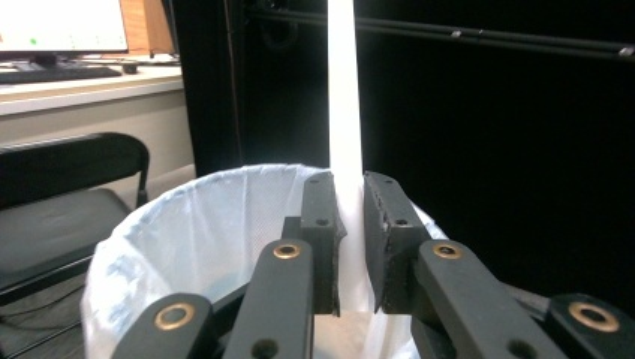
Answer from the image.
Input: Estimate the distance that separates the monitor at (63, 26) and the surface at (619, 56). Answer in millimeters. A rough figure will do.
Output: 1946 millimetres
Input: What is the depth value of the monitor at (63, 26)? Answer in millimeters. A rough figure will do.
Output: 1370 millimetres
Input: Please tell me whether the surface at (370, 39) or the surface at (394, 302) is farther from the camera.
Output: The surface at (370, 39)
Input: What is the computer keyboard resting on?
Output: A desk
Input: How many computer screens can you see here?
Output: There is one computer screen in view.
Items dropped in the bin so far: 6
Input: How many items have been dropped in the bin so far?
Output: 6 items
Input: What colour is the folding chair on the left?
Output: Black
